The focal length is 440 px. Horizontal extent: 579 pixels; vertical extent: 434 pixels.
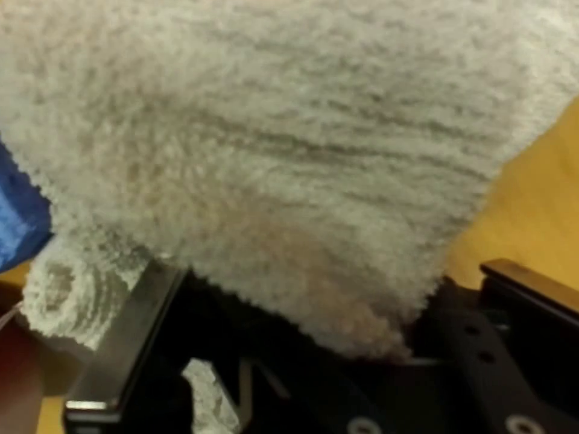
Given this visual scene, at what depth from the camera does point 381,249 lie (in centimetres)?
10.4

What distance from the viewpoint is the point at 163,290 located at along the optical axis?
108mm

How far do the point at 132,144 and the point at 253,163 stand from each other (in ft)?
0.090

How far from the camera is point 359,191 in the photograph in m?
0.102

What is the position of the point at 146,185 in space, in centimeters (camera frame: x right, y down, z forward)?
(-3.3, -0.7, 10.0)

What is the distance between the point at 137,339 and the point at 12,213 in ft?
0.247

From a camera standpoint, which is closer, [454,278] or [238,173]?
[238,173]

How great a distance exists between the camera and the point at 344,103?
0.313ft

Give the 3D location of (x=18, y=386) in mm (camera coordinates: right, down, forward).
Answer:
(-103, 64, 161)

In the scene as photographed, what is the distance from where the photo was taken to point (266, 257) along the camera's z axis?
100 millimetres

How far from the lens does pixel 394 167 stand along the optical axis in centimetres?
10.1

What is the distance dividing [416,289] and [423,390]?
2.5cm

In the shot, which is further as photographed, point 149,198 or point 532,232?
point 532,232

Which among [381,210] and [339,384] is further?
[381,210]

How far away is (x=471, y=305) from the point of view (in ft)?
0.402

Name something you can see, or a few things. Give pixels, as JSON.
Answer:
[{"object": "towel", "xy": [266, 138]}]

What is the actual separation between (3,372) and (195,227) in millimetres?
116

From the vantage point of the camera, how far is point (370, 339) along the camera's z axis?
10.0cm
